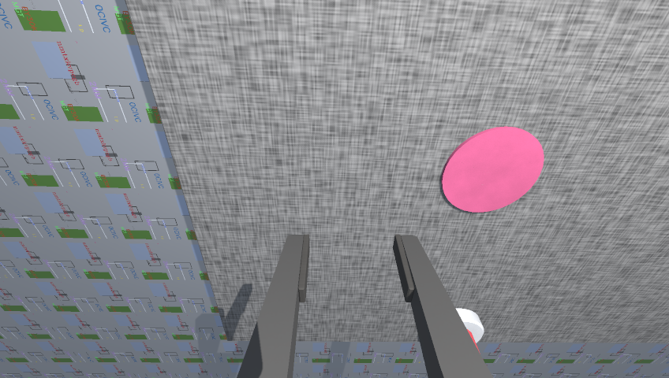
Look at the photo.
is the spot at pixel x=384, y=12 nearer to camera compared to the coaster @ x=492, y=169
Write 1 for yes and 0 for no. 1
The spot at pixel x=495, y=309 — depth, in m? 0.456 m.
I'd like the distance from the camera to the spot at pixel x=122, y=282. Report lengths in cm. 151.7 cm.
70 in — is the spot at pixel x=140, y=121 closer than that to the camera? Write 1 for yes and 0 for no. 1
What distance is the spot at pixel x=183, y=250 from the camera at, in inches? 55.1 in.
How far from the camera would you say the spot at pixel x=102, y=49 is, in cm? 91.1 cm.
